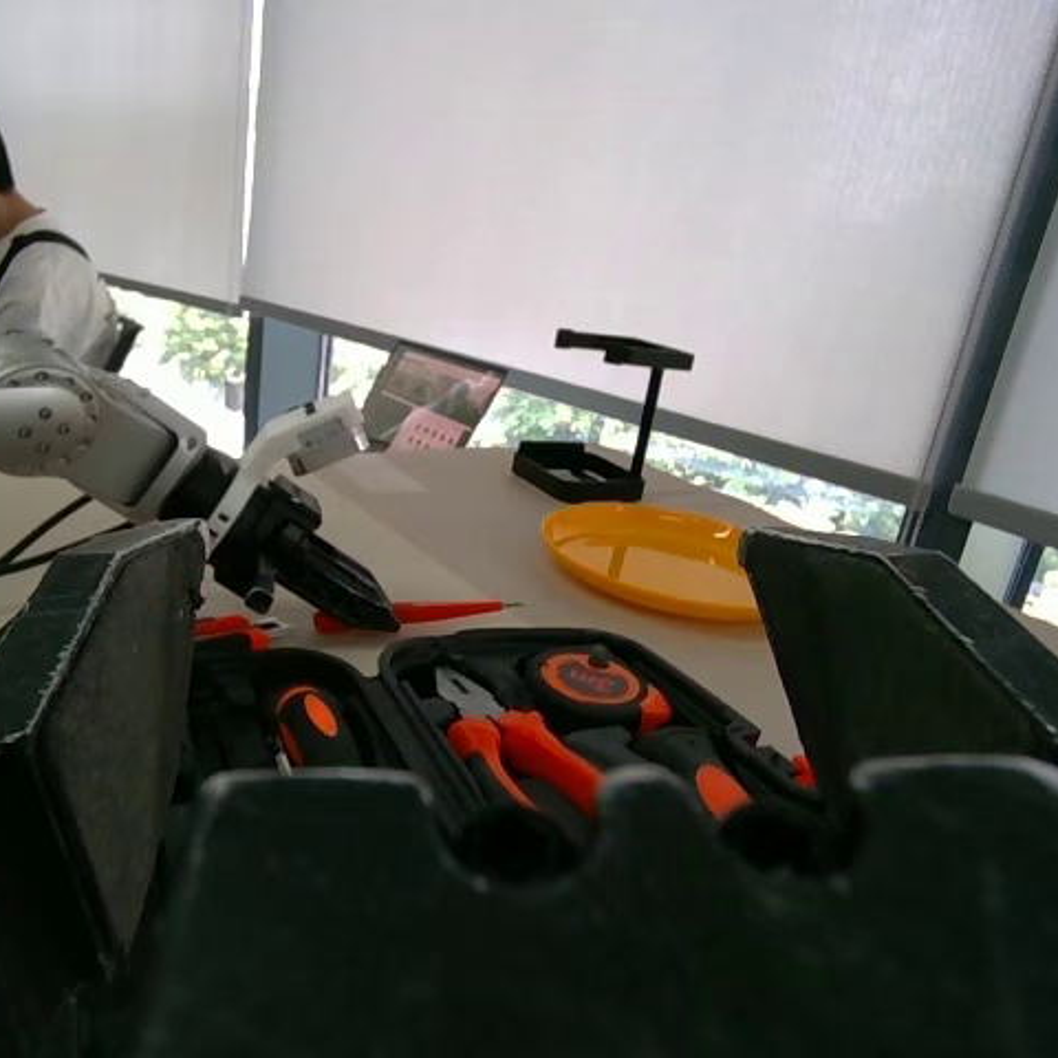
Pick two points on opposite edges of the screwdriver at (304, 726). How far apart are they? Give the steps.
True size ≈ 2.7 cm
Endpoints: (278, 726), (347, 726)
Size in the image = 347 - 278 = 69 px
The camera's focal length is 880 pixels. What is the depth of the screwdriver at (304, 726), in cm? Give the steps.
Distance = focal length × true size / size in the image = 880 × 2.7 / 69 = 34.4 cm
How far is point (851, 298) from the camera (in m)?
0.911
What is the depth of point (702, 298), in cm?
103.0
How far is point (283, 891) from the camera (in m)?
0.046
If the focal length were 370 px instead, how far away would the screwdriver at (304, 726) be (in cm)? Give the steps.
Distance = focal length × true size / size in the image = 370 × 2.7 / 69 = 14.5 cm
